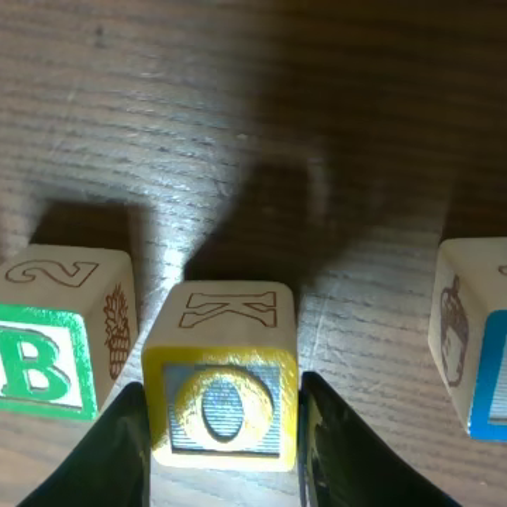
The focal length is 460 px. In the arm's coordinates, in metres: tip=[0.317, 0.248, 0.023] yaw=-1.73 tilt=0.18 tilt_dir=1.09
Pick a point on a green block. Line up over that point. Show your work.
Green block: pixel (24, 340)
Going straight down, the gripper lands at: (211, 419)
Error right in the image ≈ -0.042 m
Error up in the image ≈ 0.013 m
Image right, in the arm's axes = (cos(yaw), sin(yaw)) = (cos(-1.73), sin(-1.73)) = (-0.159, -0.987)
Image up, in the arm's axes = (-sin(yaw), cos(yaw)) = (0.987, -0.159)
Move = error right · image right + error up · image up = -0.042 · (-0.159, -0.987) + 0.013 · (0.987, -0.159) = (0.020, 0.039) m
Target = tip + move = (0.317, 0.248) + (0.020, 0.039) = (0.337, 0.287) m
Distance to move = √(0.020² + 0.039²) = 0.044 m
Already lined up (within 0.02 m)? 0.044 ≥ 0.02, so no
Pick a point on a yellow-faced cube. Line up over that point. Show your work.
Yellow-faced cube: pixel (221, 345)
Going straight down, the gripper lands at: (211, 419)
Error right in the image ≈ 0.002 m
Error up in the image ≈ 0.018 m
Image right, in the arm's axes = (cos(yaw), sin(yaw)) = (cos(-1.73), sin(-1.73)) = (-0.159, -0.987)
Image up, in the arm's axes = (-sin(yaw), cos(yaw)) = (0.987, -0.159)
Move = error right · image right + error up · image up = 0.002 · (-0.159, -0.987) + 0.018 · (0.987, -0.159) = (0.017, -0.005) m
Target = tip + move = (0.317, 0.248) + (0.017, -0.005) = (0.334, 0.243) m
Distance to move = √(0.017² + (-0.005)²) = 0.018 m
Already lined up (within 0.02 m)? 0.018 < 0.02, so yes
